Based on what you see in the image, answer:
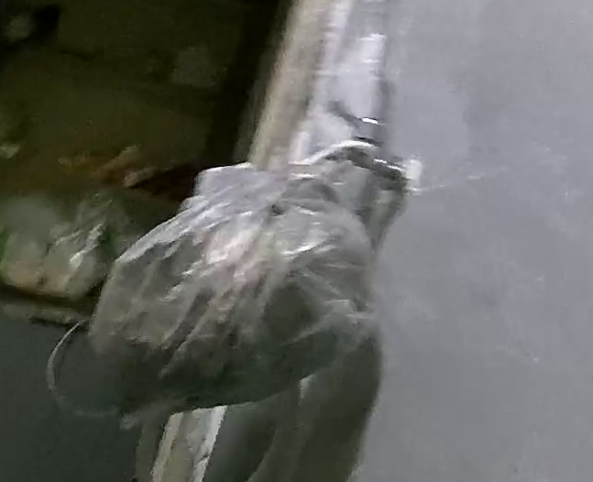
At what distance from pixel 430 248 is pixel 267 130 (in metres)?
0.370

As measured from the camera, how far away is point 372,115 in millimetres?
840

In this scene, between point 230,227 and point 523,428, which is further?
point 230,227

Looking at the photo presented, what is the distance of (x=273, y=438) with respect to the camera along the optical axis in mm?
822

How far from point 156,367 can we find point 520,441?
13.12 inches

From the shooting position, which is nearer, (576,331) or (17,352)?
(576,331)

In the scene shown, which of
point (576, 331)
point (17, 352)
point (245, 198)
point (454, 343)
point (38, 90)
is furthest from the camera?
point (38, 90)

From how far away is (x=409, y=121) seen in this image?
862 millimetres

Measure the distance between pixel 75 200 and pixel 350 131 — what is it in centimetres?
146.8

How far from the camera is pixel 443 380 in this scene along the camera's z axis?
576 millimetres

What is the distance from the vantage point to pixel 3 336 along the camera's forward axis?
1153mm

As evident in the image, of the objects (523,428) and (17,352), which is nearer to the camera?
(523,428)

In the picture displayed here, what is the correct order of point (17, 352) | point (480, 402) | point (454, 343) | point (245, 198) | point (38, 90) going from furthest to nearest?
point (38, 90) > point (17, 352) > point (245, 198) > point (454, 343) > point (480, 402)

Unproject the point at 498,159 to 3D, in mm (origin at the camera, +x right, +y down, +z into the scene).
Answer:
(188, -81, 619)

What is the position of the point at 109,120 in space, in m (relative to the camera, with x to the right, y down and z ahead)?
(-0.577, -0.399, 2.107)

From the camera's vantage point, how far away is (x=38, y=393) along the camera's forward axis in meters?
1.141

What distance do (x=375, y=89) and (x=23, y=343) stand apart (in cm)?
76.1

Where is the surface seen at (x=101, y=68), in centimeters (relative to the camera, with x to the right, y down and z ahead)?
(-60.5, -58.2, 211.9)

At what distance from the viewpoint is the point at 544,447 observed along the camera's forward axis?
1.373ft

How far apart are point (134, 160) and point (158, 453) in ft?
4.512

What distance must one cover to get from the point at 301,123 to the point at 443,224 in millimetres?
347

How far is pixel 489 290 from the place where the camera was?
1.829 ft

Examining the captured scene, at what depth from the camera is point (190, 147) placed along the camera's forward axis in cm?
216.2
